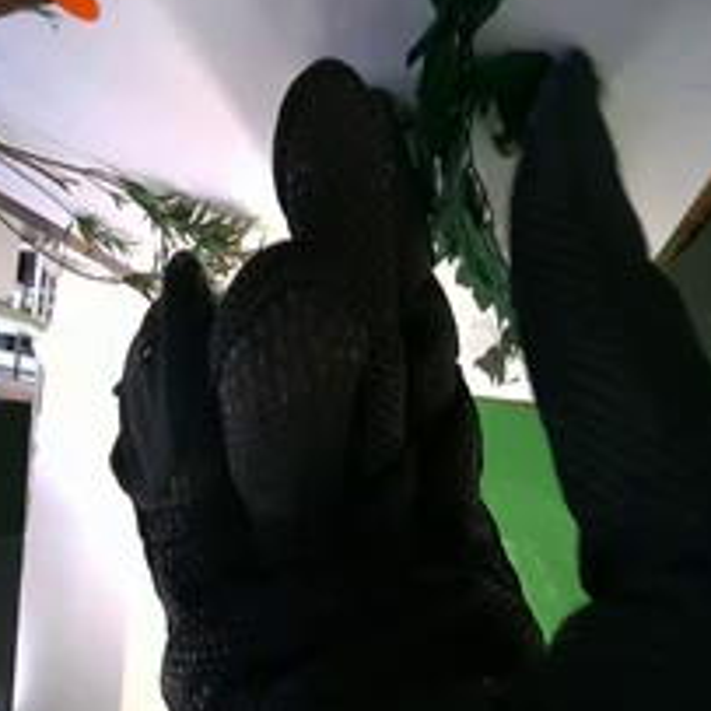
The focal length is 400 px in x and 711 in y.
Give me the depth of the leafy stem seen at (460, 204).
0.12 m, roughly.
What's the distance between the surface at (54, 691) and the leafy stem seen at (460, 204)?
Estimated: 3.92 m.
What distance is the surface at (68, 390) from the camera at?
That's 3.12 m.
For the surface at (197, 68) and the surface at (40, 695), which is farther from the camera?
The surface at (40, 695) is further.
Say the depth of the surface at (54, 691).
Roughly 2.92 m.
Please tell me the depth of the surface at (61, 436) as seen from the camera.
Around 3.10 m.
